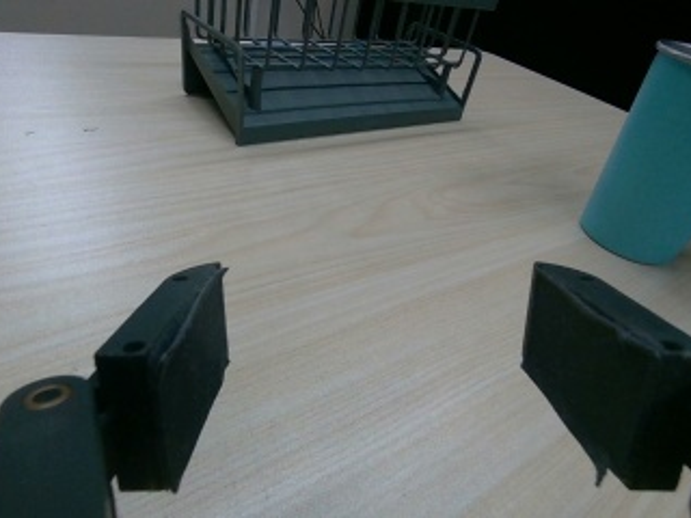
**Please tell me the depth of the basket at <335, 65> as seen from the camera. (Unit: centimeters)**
38.3 cm.

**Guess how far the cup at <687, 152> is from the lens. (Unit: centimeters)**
24.9 cm.

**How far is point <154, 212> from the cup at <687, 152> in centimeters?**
28.0 cm.

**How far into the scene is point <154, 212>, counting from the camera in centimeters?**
23.5 cm.

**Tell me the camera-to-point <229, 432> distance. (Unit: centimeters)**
15.1 cm.

